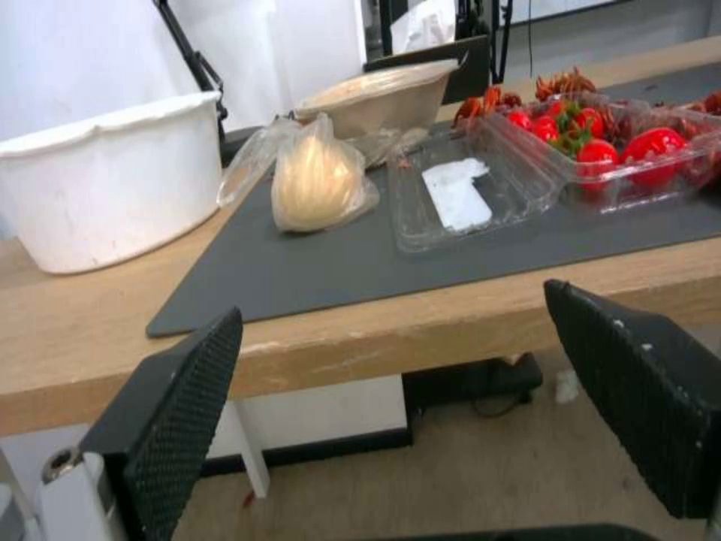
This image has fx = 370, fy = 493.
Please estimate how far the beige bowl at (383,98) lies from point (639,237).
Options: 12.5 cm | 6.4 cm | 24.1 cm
24.1 cm
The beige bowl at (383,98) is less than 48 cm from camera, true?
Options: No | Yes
Yes
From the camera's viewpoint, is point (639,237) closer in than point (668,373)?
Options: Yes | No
No
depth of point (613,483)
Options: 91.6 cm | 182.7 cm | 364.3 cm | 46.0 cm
91.6 cm
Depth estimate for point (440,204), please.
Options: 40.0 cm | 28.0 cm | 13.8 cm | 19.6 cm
28.0 cm
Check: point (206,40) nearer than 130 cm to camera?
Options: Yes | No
Yes
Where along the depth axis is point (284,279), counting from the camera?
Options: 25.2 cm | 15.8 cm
25.2 cm
